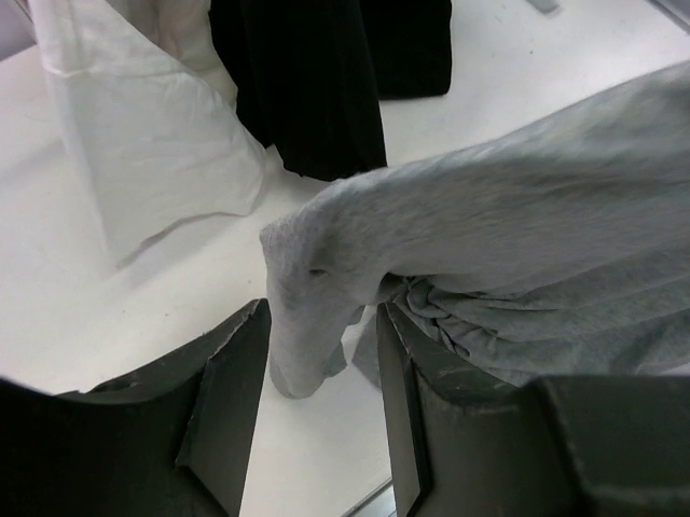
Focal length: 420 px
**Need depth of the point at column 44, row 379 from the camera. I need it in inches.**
It's roughly 17.2 inches from the lens.

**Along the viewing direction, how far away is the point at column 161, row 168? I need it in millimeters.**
Maybe 363 millimeters.

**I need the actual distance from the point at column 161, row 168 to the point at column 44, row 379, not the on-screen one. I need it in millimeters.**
Roughly 265 millimeters.

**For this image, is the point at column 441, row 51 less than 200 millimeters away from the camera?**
No

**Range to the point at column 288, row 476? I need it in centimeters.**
The point at column 288, row 476 sits about 40.6 centimeters away.

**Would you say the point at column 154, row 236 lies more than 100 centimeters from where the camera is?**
No

